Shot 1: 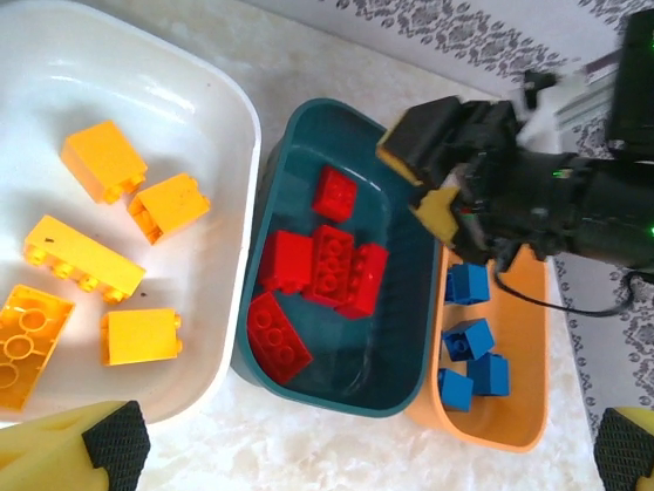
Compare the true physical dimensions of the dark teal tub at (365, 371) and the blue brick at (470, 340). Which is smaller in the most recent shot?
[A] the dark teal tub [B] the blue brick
B
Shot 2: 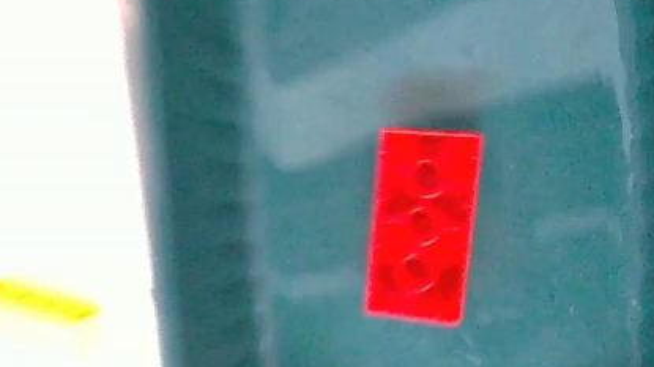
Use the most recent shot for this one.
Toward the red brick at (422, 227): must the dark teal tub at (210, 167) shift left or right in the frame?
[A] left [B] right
B
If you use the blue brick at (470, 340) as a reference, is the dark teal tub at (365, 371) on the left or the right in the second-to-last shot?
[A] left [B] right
A
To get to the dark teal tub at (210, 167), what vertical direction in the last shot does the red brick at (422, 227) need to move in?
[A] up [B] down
A
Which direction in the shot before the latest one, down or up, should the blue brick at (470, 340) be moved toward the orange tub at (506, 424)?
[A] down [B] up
A
